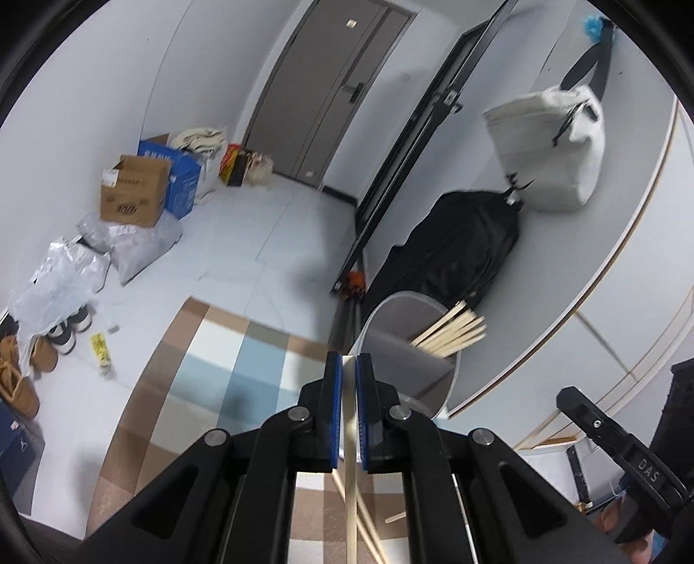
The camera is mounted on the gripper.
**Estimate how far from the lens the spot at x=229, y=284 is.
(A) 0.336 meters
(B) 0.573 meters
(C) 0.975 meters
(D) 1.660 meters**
C

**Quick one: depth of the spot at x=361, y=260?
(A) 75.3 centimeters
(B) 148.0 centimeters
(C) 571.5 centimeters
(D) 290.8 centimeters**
B

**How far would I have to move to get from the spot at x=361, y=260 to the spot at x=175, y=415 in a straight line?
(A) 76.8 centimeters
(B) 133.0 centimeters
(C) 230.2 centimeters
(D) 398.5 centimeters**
B

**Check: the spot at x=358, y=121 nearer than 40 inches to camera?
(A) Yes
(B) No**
B

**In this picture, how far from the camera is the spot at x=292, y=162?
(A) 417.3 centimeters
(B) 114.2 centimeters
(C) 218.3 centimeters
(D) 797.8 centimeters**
C

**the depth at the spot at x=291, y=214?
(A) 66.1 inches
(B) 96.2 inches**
A

